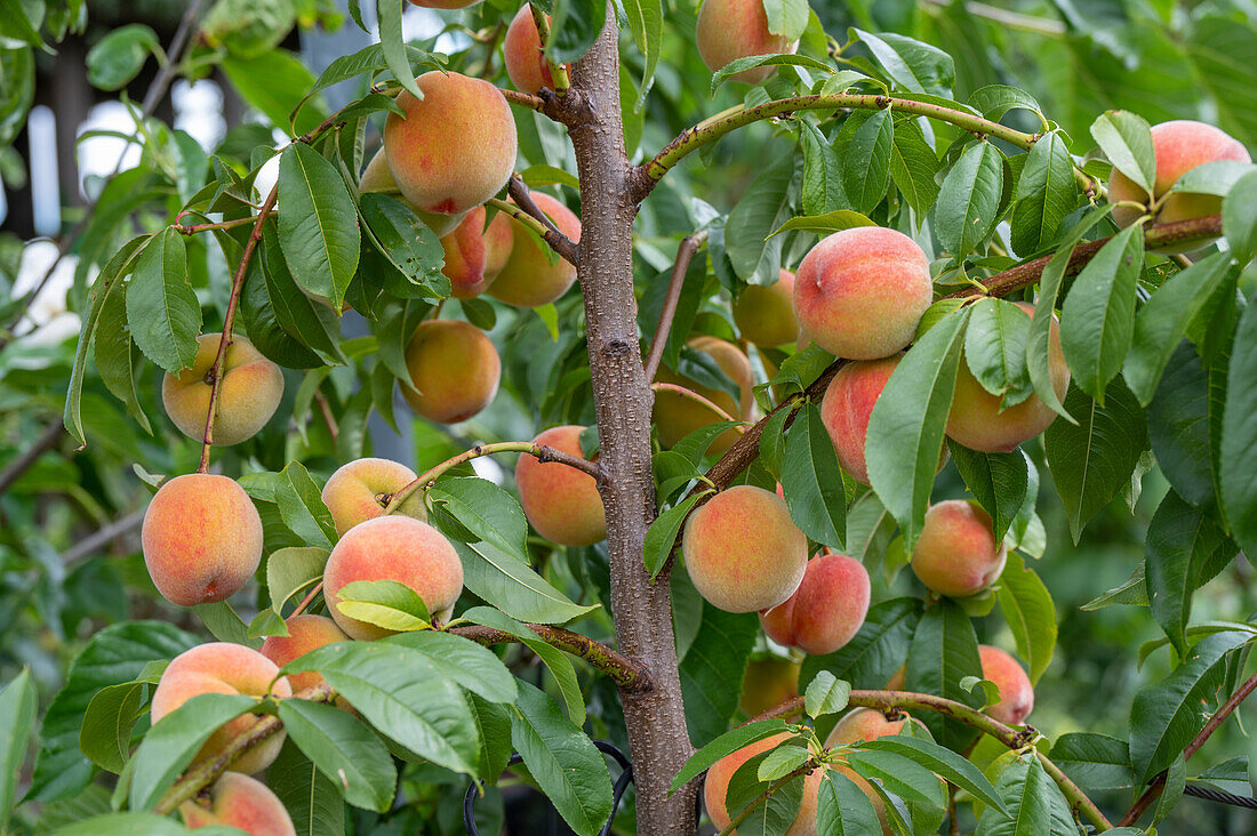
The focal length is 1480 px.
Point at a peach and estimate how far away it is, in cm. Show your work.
Position in the image: (1013, 420)
Edge pixels: (955, 441), (1064, 359)
Size in pixels = √((1064 − 955)² + (441 − 359)²) = 136 px
Actual size ≈ 6.6 cm
Distance from the camera = focal length × actual size ÷ size in pixels = 1480 × 6.6 ÷ 136 = 71.8 cm
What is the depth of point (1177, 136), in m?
0.707
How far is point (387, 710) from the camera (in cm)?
62.5
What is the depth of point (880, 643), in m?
1.021
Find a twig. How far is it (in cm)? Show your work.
Position in the image: (671, 299)
Edge pixels: (646, 378), (694, 233)
Size in pixels = √((694 − 646)² + (378 − 233)²) = 153 px
Actual size ≈ 10.0 cm
Distance from the camera = focal length × actual size ÷ size in pixels = 1480 × 10.0 ÷ 153 = 96.7 cm
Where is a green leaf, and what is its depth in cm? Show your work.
Position in the image: (915, 423)
Edge pixels: (905, 546), (945, 316)
Size in pixels = √((945 − 905)² + (546 − 316)²) = 233 px
Actual size ≈ 10.5 cm
Distance from the camera = focal length × actual size ÷ size in pixels = 1480 × 10.5 ÷ 233 = 66.7 cm
